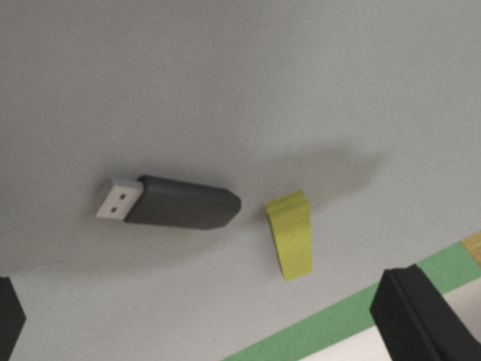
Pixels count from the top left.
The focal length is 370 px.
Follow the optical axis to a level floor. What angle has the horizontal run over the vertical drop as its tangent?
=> Around 56 deg
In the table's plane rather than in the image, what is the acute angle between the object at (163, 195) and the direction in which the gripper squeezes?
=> Around 32 deg
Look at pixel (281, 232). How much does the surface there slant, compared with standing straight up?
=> Around 90 deg
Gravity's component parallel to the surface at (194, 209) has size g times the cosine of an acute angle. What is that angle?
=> Around 89 deg
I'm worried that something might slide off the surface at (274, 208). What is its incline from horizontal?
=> Around 90 deg
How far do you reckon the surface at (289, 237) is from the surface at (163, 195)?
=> Around 7 cm
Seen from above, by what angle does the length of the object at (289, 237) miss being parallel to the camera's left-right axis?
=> Around 80 deg
